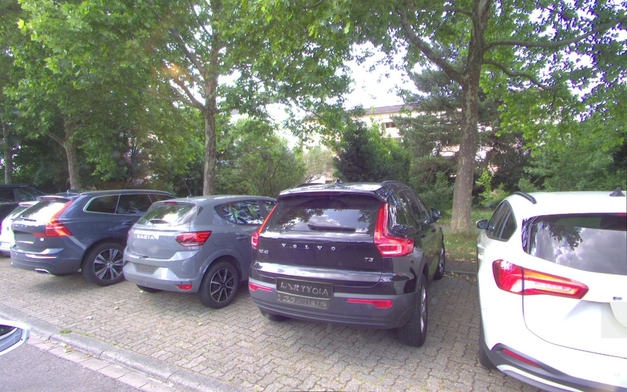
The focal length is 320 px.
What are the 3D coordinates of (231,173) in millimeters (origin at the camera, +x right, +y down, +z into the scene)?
(-9071, -3021, 35342)

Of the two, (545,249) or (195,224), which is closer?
(545,249)

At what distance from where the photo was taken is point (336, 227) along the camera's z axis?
9.38 ft

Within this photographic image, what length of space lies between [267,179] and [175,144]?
794 cm

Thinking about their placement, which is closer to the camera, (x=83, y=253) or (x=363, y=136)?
(x=83, y=253)

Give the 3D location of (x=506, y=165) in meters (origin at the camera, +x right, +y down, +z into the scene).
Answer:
(15.88, -2.88, 26.49)

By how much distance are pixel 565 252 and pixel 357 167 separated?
1466 cm

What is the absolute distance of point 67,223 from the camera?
17.1 ft

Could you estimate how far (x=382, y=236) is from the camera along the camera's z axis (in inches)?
112

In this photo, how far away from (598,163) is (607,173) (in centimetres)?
648

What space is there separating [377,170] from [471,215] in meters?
7.09

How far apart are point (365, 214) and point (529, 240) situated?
1282mm

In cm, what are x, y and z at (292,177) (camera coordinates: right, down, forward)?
(-157, -176, 2359)

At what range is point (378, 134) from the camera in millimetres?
16603

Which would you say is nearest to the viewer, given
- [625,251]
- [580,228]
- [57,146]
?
[625,251]

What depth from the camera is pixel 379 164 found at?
51.8 ft

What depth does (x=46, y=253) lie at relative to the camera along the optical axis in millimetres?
5054

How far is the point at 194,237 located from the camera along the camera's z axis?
13.4 feet

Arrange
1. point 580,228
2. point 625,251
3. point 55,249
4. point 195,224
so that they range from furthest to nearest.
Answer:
point 55,249
point 195,224
point 580,228
point 625,251

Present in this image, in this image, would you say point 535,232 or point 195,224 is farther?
point 195,224

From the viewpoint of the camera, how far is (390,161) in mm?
16134

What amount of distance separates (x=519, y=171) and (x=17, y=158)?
3866 centimetres

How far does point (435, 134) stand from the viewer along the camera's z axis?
22189 millimetres
